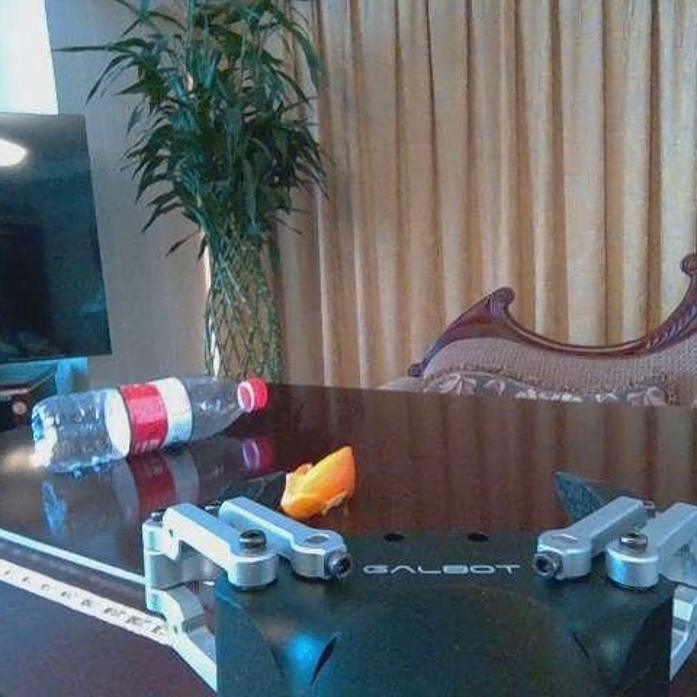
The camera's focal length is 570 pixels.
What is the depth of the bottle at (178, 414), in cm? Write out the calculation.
Real size ≈ 20.3 cm
Endpoints: (33, 437), (265, 402)
Apparent size = sqrt((265 - 33)^2 + (437 - 402)^2) = 235 px
Distance from the camera = focal length * real size / apparent size = 570 * 20.3 / 235 = 49.2 cm
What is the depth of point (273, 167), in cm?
213.5
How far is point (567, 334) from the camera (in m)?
2.297
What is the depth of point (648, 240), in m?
2.101
